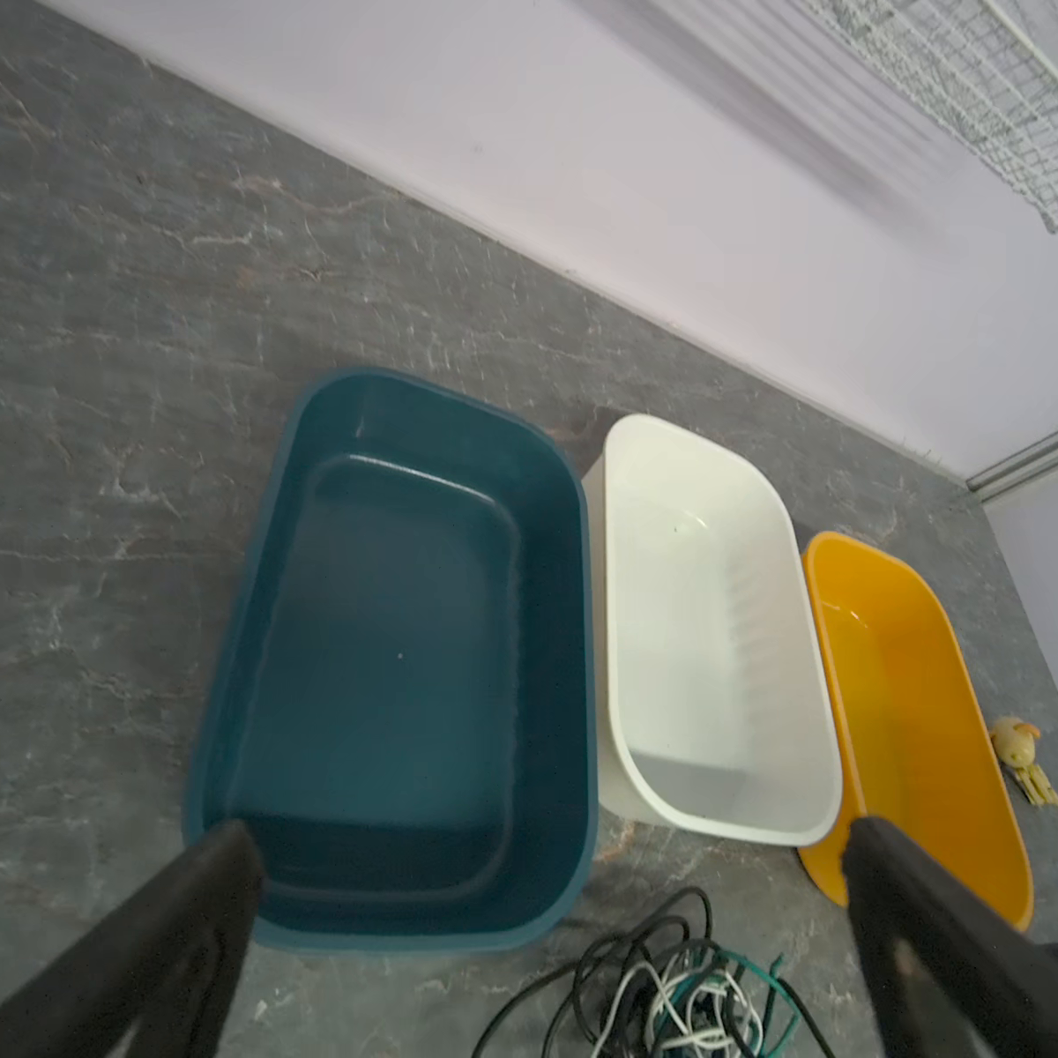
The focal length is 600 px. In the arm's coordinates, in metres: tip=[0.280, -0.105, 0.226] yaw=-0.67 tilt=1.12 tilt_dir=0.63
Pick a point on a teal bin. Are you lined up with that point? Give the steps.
Teal bin: pixel (399, 721)
Going straight down, the gripper lands at: (309, 912)
Gap right in the image ≈ 0.038 m
Gap up in the image ≈ 0.080 m
Image right, in the arm's axes = (cos(yaw), sin(yaw)) = (cos(-0.67), sin(-0.67)) = (0.784, -0.621)
Image up, in the arm's axes = (-sin(yaw), cos(yaw)) = (0.621, 0.784)
Move = gap right × image right + gap up × image up = 0.038 × (0.784, -0.621) + 0.080 × (0.621, 0.784) = (0.079, 0.039) m
Target = tip + move = (0.280, -0.105) + (0.079, 0.039) = (0.359, -0.066) m
Distance to move = √(0.079² + 0.039²) = 0.088 m
Lined up (within 0.02 m)? 0.088 ≥ 0.02, so no
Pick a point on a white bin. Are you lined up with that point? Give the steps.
White bin: pixel (717, 740)
Going straight down, the gripper lands at: (309, 912)
Gap right in the image ≈ 0.253 m
Gap up in the image ≈ 0.097 m
Image right, in the arm's axes = (cos(yaw), sin(yaw)) = (cos(-0.67), sin(-0.67)) = (0.784, -0.621)
Image up, in the arm's axes = (-sin(yaw), cos(yaw)) = (0.621, 0.784)
Move = gap right × image right + gap up × image up = 0.253 × (0.784, -0.621) + 0.097 × (0.621, 0.784) = (0.259, -0.081) m
Target = tip + move = (0.280, -0.105) + (0.259, -0.081) = (0.539, -0.186) m
Distance to move = √(0.259² + (-0.081)²) = 0.271 m
Lined up (within 0.02 m)? 0.271 ≥ 0.02, so no
